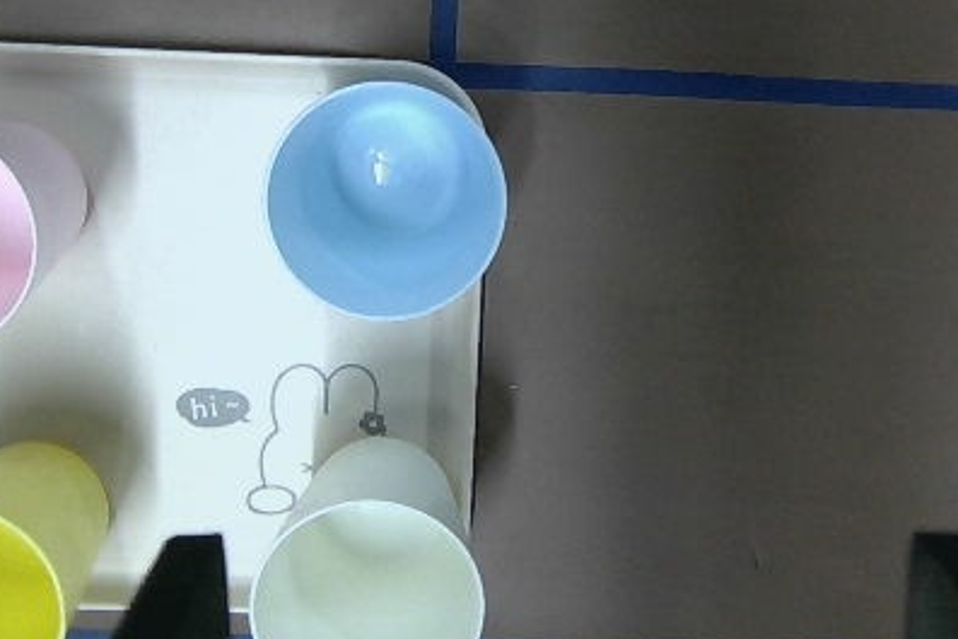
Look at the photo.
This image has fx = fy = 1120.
Operator: distance left right from fingers to the pale cup @ column 365, row 608 (centimetres)? No need to be exact. Don't use digits.
Robot: Left: six centimetres
Operator: How far in the gripper's pointing direction does the pale cup @ column 365, row 608 lie beyond the fingertips (centimetres)? No need to be exact. Don't use digits.
Robot: Twenty-five centimetres
Operator: To line the hand up with the blue cup @ column 384, row 203, how far left or right, and how far up or down (centimetres)? No need to be exact. Don't use digits.
Robot: Left: six centimetres, up: one centimetre
Operator: Along the gripper's pointing direction, how far is the fingertip plane from the blue cup @ column 384, row 203 (centimetres)? No need to be exact. Don't use digits.
Robot: Twenty-eight centimetres
